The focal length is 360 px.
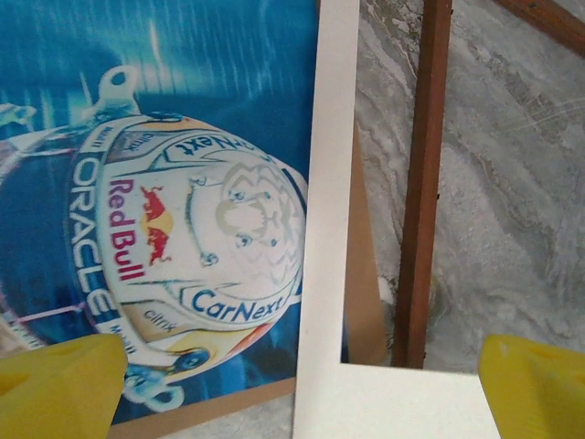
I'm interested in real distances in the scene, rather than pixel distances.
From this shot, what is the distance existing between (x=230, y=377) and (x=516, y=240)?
266mm

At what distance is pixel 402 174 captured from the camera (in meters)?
0.263

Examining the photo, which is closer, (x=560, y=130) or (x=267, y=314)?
(x=267, y=314)

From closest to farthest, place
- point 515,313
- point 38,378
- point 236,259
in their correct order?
point 38,378 → point 236,259 → point 515,313

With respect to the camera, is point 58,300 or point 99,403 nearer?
point 99,403

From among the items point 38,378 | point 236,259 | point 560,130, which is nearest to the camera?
point 38,378

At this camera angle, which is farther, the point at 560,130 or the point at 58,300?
the point at 560,130

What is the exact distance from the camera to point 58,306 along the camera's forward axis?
16.7 cm

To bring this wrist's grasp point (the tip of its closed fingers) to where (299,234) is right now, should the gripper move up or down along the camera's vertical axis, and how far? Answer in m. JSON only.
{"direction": "up", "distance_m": 0.026}

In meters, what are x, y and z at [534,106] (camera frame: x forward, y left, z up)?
(0.339, -0.227, 0.109)

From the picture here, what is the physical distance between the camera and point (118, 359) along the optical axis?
0.299ft

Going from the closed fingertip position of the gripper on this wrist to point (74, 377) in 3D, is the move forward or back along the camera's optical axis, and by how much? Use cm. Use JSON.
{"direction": "back", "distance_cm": 1.9}

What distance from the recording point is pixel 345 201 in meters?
0.233

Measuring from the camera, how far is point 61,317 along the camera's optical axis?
0.167 meters

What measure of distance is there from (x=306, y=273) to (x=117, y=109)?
13.9 centimetres

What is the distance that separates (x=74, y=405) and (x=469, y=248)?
0.282 metres

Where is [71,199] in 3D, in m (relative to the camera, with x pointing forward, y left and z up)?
(0.172, 0.109, 0.010)

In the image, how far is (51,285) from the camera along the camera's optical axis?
166mm

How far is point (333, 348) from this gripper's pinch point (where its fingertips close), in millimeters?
134

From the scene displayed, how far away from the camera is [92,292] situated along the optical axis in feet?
0.568

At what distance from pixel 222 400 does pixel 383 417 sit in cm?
9.7

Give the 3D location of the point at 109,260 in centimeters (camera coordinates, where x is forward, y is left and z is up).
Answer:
(17.7, 9.3, -2.0)

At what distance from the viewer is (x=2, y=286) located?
158 millimetres

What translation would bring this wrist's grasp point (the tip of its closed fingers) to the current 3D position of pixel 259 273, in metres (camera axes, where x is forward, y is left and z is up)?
(0.116, 0.023, 0.004)

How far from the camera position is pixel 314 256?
0.733 ft

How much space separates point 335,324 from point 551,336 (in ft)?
0.770

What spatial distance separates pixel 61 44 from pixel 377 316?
0.783ft
